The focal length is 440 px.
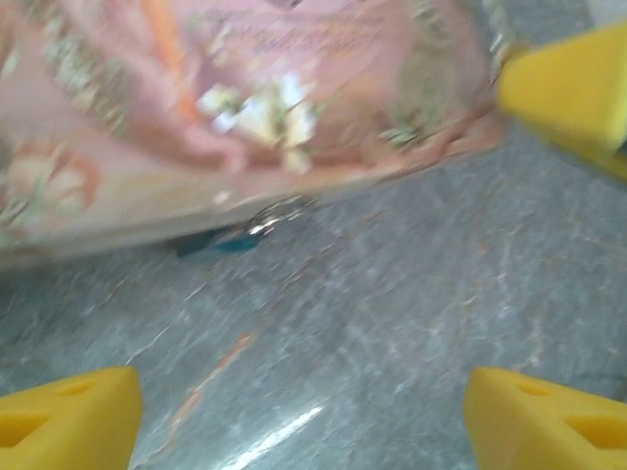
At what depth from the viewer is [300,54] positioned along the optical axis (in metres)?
0.141

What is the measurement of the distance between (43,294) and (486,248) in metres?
0.273

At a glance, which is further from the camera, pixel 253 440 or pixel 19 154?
pixel 253 440

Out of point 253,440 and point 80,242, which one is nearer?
point 80,242

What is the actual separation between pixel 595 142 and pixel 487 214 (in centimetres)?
20.5

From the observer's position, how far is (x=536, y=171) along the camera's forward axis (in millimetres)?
373

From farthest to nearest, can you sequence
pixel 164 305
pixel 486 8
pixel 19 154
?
pixel 486 8 > pixel 164 305 > pixel 19 154

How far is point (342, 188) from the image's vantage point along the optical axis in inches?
5.74

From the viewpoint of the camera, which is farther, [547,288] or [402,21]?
[547,288]

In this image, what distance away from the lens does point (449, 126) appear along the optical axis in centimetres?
17.8

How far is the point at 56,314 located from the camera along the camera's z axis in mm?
162

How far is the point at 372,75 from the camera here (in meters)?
0.158

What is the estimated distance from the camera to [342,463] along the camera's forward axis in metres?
0.219

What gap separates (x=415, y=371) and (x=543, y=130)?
0.541 feet

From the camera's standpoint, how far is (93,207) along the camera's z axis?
98mm

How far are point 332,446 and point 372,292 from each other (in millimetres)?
83

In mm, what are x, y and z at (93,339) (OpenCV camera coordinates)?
(-86, 41, 168)

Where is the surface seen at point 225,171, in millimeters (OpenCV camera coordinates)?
(-24, -17, 118)

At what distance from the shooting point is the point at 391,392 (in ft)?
0.802

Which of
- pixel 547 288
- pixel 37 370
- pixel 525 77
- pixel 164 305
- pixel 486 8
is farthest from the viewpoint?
pixel 486 8

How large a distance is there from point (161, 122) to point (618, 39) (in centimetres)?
12.3

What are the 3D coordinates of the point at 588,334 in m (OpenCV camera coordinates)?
(0.228, 0.082, 0.370)

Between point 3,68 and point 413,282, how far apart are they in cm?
22.9
